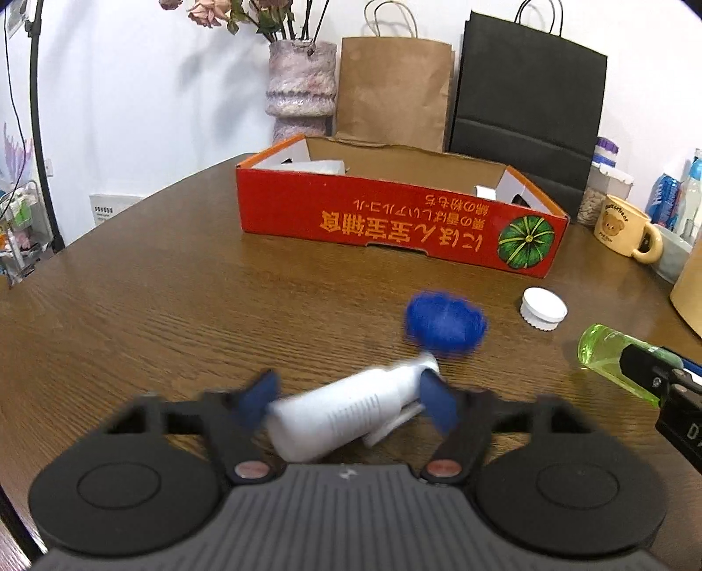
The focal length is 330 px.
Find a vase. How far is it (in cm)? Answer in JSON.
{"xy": [301, 95], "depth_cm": 49.6}
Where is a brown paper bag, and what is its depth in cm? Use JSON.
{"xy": [393, 82], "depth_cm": 49.6}
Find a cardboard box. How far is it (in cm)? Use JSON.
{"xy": [403, 197], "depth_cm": 28.0}
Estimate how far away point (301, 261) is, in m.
0.290
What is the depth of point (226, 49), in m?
0.571
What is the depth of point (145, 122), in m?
0.719
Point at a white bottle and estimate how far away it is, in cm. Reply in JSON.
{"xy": [308, 425], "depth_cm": 12.1}
